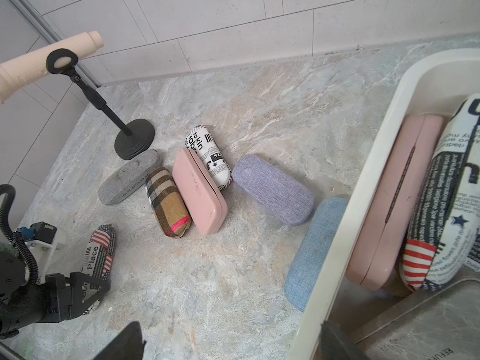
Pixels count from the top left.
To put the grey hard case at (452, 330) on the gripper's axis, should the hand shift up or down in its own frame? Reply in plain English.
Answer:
In gripper coordinates, pointing straight at the grey hard case at (452, 330) requires the gripper to move down.
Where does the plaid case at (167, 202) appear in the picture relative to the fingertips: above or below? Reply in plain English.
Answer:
In the picture, the plaid case at (167, 202) is above the fingertips.
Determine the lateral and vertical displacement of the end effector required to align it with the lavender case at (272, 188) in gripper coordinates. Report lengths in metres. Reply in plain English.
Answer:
The sideways and vertical offset from the gripper's axis to the lavender case at (272, 188) is 0.072 meters to the right and 0.050 meters down.
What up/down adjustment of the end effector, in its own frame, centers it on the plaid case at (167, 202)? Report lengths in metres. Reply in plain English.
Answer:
The TCP, moving up or down in gripper coordinates to center on the plaid case at (167, 202), needs to go 0.093 meters down.
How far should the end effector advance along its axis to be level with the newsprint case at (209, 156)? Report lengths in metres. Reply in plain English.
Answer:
0.361 meters forward.
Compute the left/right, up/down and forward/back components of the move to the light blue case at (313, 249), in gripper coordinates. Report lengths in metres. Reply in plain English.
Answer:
The fingertips will meet the light blue case at (313, 249) after a gripper-frame move of 0.115 meters to the right, 0.094 meters down and 0.180 meters forward.
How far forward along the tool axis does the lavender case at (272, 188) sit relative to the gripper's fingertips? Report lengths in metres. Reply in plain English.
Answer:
0.275 meters from the fingertips.
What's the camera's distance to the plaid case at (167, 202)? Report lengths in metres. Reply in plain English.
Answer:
About 0.420 meters.
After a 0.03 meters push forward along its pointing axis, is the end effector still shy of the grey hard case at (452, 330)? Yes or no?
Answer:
Yes.
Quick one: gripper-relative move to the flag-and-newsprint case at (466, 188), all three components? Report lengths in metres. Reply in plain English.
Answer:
The flag-and-newsprint case at (466, 188) is 0.169 meters to the right, 0.029 meters up and 0.084 meters forward.
